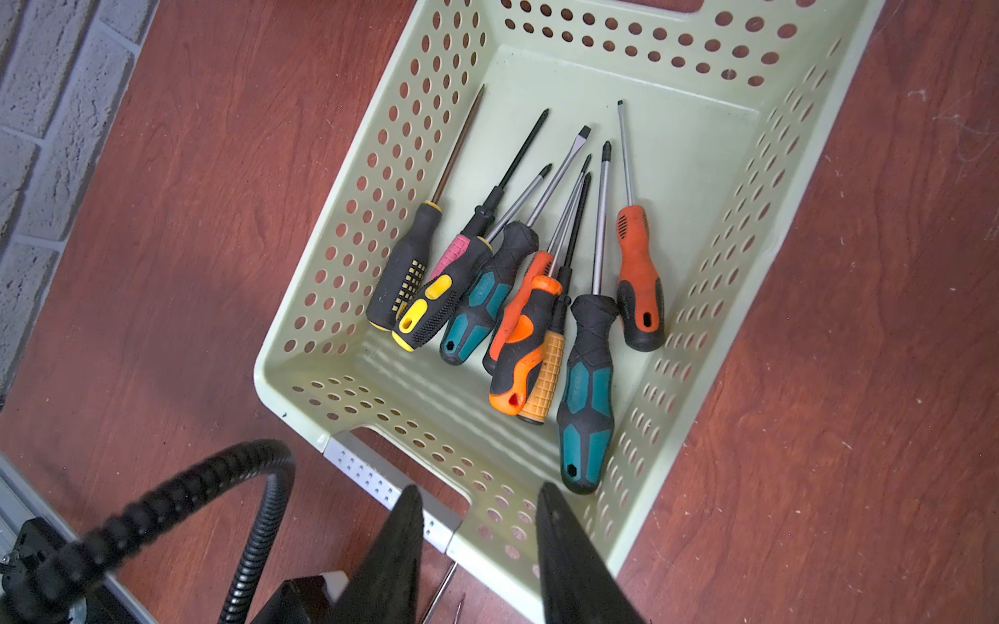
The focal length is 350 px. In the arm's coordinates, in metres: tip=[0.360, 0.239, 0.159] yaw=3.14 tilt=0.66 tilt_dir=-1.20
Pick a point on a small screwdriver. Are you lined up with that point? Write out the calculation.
Small screwdriver: at (584, 408)
Where the gripper would land if lowered straight down: (544, 425)
Error right in the picture: about 0.025 m
Error up in the picture: about 0.012 m
Picture right, in the arm's axes = (cos(yaw), sin(yaw)) = (cos(3.14), sin(3.14)) = (-1.000, 0.002)
Picture up, in the arm's axes = (-sin(yaw), cos(yaw)) = (-0.002, -1.000)
Move = error right * picture right + error up * picture up = 0.025 * (-1.000, 0.002) + 0.012 * (-0.002, -1.000) = (-0.025, -0.012) m
Target = tip + move = (0.360, 0.239) + (-0.025, -0.012) = (0.335, 0.227) m
Distance to move = sqrt((-0.025)^2 + (-0.012)^2) = 0.028 m
Lined up (within 0.02 m)? 0.028 >= 0.02, so no
